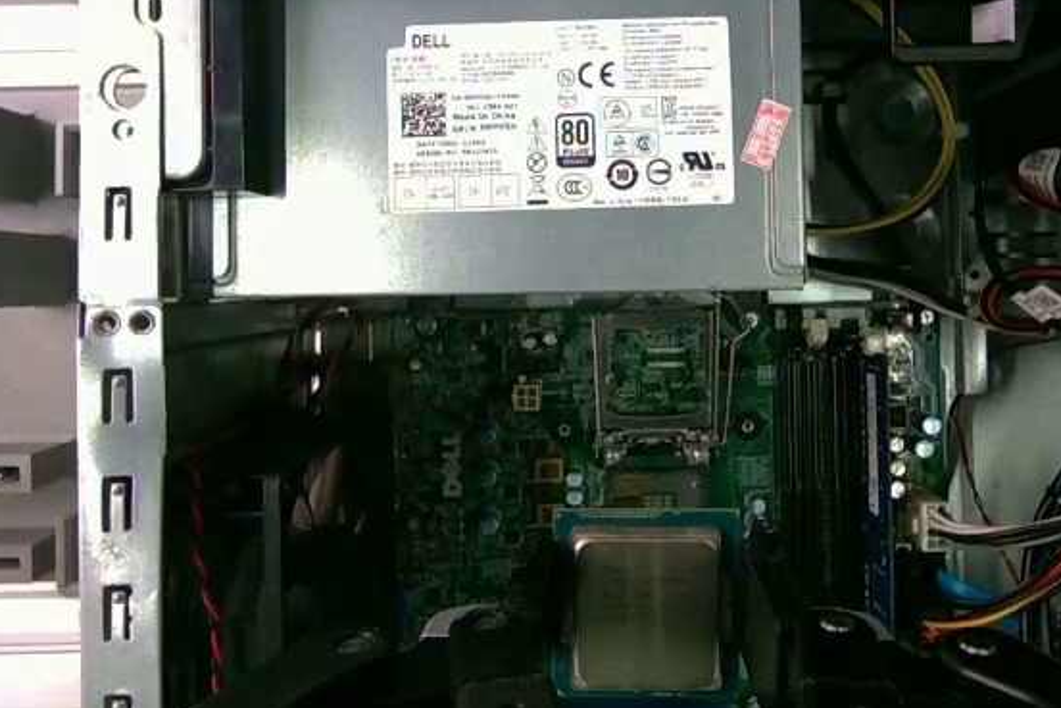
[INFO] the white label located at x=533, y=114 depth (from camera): 17 cm
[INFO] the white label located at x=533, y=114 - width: 4 cm
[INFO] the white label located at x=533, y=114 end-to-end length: 8 cm
